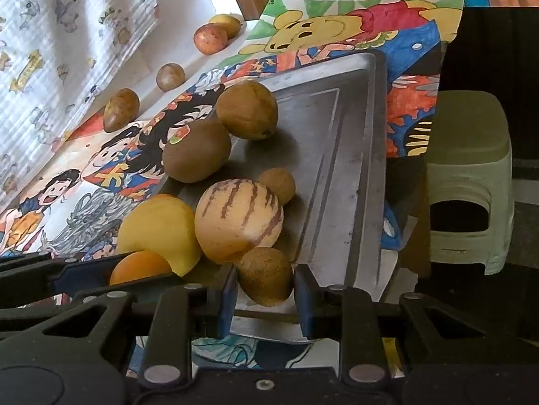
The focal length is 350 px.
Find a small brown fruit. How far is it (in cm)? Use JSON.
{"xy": [264, 275], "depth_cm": 13.4}
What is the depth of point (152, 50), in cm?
59.6
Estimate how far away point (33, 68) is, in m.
0.407
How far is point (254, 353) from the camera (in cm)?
16.4
